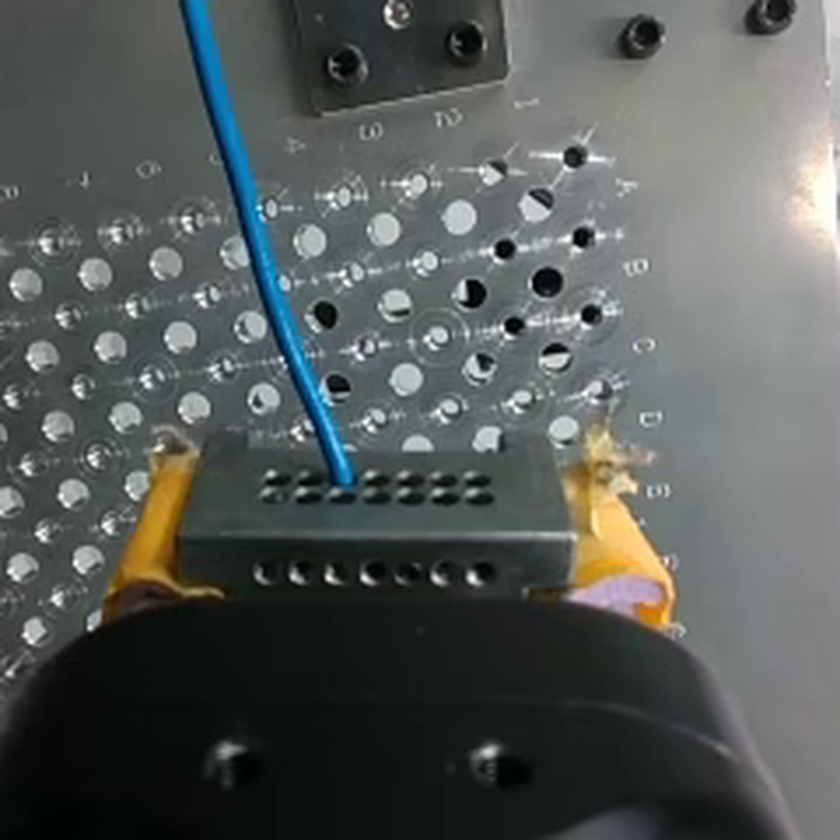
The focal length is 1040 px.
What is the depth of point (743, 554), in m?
0.285
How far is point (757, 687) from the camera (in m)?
0.292
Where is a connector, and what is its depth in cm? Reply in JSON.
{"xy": [365, 526], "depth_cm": 11.1}
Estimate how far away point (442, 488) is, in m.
0.117
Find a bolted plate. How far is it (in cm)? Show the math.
Pixel: (397, 68)
Opposite edges: (295, 57), (505, 57)
Size in the image = 505 - 295 = 210 px
Real size: about 5.3 cm
Depth = focal length * real size / size in the image = 1040 * 5.3 / 210 = 26.2 cm
